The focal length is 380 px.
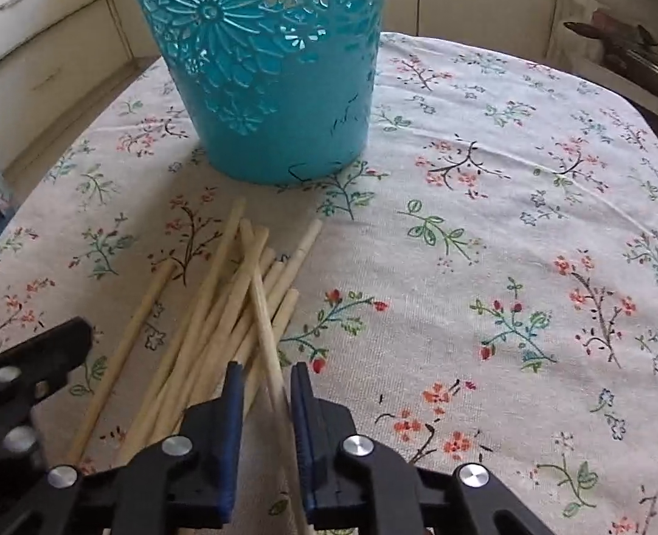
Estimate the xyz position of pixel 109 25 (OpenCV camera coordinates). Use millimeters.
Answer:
(-777, -939, 1014)

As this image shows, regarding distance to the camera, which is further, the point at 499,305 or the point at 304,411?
the point at 499,305

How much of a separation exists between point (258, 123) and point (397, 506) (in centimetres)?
15.2

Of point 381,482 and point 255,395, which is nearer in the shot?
point 381,482

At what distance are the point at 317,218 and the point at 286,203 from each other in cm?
2.2

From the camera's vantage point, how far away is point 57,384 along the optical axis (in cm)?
8.8

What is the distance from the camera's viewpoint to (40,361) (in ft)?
0.278

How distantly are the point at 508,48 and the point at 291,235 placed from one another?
0.999m

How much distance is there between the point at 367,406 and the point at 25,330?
0.162m

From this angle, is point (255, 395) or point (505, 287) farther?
point (505, 287)

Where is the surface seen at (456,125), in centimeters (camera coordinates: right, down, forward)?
(8.5, -9.1, 22.2)

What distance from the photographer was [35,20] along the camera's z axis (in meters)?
0.700

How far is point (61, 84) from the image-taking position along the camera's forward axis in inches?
36.75

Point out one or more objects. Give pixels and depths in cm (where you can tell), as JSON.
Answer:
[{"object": "teal cut-out basket", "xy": [269, 29], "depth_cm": 11.7}, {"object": "open shelf", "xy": [633, 47]}, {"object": "floral-clothed table", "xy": [542, 218], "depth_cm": 17.6}]

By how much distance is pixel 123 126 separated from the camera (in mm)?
232

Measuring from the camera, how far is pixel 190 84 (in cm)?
14.5

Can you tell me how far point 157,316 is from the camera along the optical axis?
145 mm

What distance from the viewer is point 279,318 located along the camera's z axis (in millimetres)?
143
